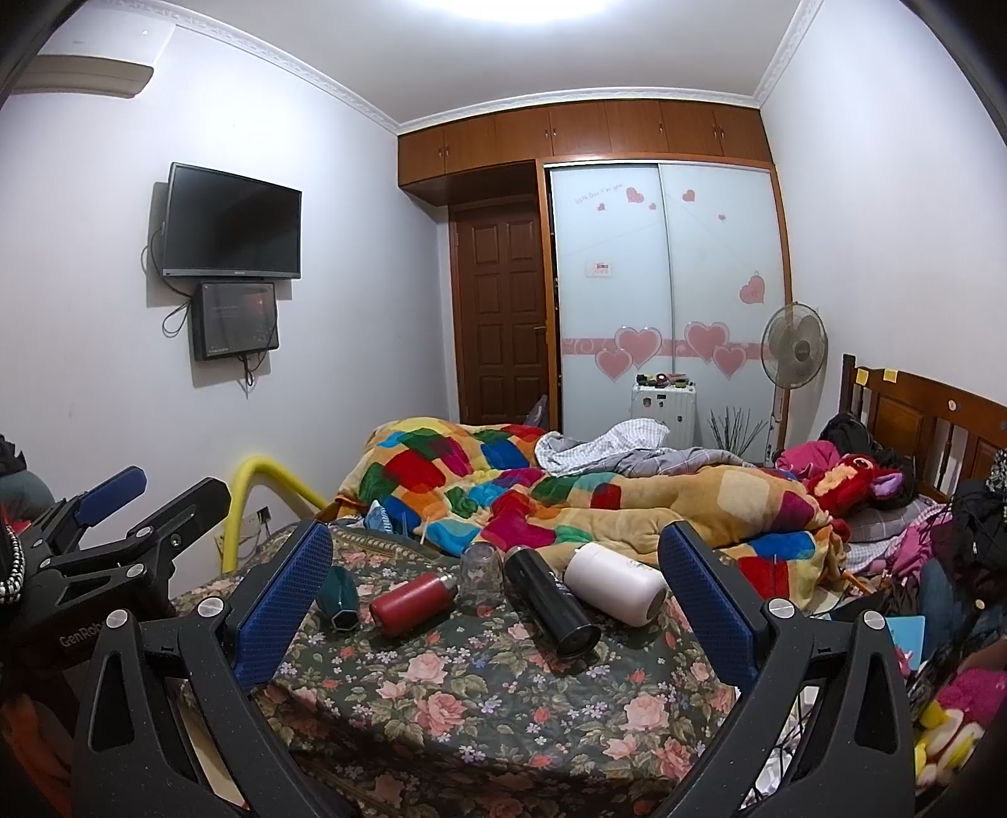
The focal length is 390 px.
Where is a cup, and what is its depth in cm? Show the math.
Position in the image: (482, 570)
Opposite edges: (459, 579), (503, 579)
Size in pixels = 503 - 459 = 44 px
Real size ≈ 6.5 cm
Distance = focal length × real size / size in pixels = 390 × 6.5 / 44 = 57.6 cm
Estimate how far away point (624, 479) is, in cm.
98.6
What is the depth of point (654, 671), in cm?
37.5
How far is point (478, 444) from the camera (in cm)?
132.3
